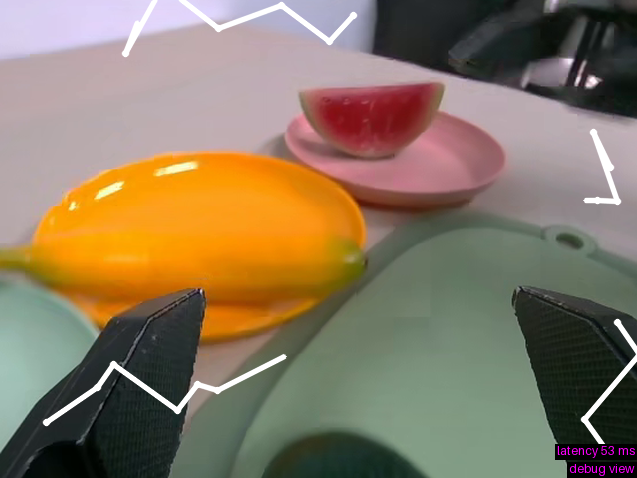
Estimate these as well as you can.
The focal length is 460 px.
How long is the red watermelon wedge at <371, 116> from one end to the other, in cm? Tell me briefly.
Estimated 10.7 centimetres.

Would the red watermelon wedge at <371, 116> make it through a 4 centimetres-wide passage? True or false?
false

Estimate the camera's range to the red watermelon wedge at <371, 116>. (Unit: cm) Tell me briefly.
About 37.8 centimetres from the camera.

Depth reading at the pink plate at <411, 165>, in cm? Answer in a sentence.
That's 40.4 centimetres.

